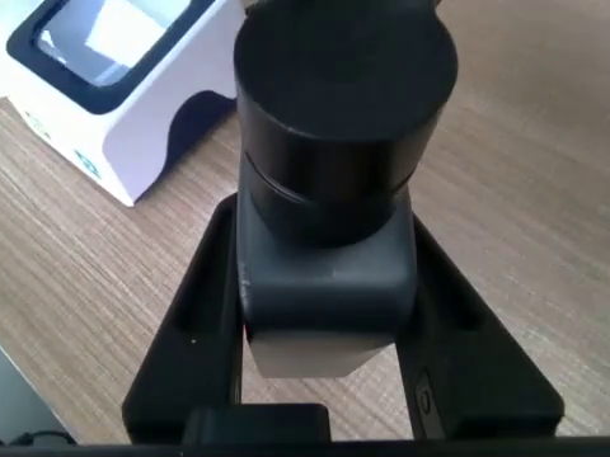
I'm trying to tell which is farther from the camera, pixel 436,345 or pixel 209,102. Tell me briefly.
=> It would be pixel 209,102.
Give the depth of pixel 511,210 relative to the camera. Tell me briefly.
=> Roughly 198 millimeters from the viewpoint.
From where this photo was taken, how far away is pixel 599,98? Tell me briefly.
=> Depth: 217 millimeters.
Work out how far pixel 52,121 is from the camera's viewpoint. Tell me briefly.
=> 184 millimeters from the camera.
